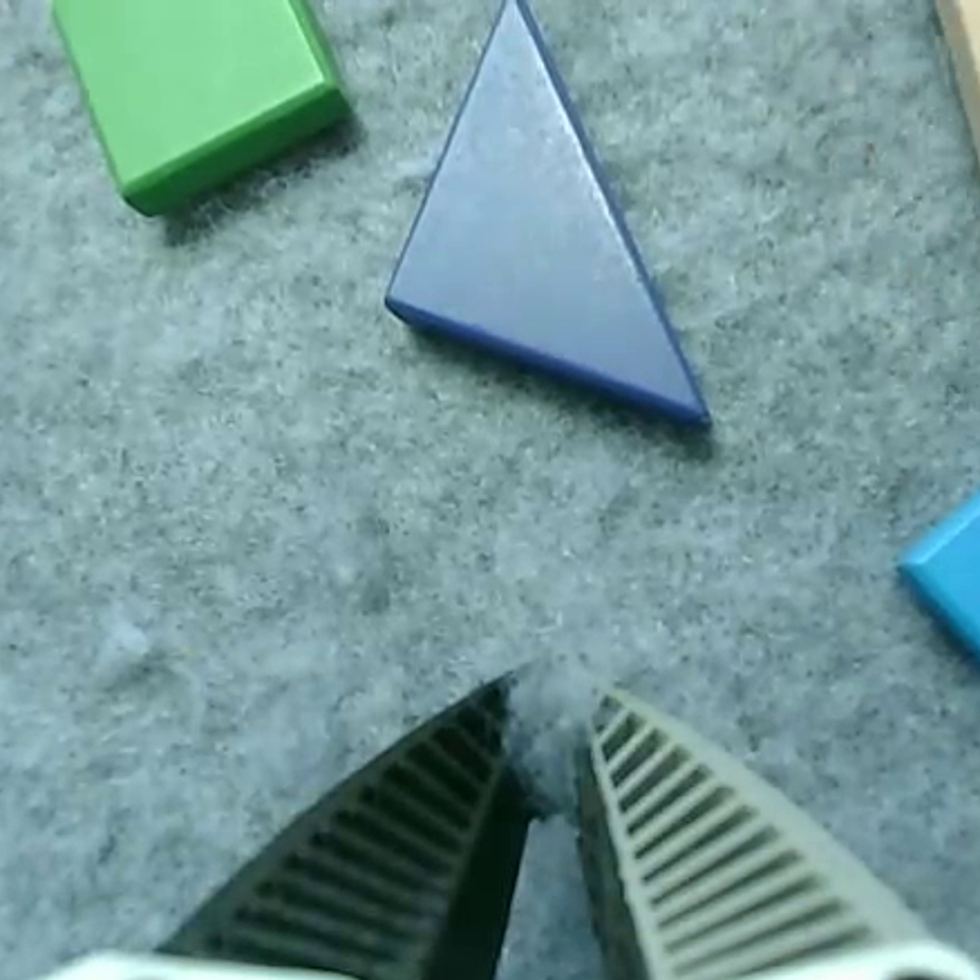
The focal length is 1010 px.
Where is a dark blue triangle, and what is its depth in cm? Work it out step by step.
Pixel: (535, 249)
Edge pixels: (391, 309), (615, 208)
Apparent span = √((615 - 391)² + (309 - 208)²) = 246 px
True span ≈ 3.2 cm
Distance from the camera = focal length · true span / apparent span = 1010 · 3.2 / 246 = 13.1 cm
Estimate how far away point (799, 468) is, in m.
0.131
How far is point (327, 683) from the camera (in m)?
0.139
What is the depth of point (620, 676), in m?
0.133
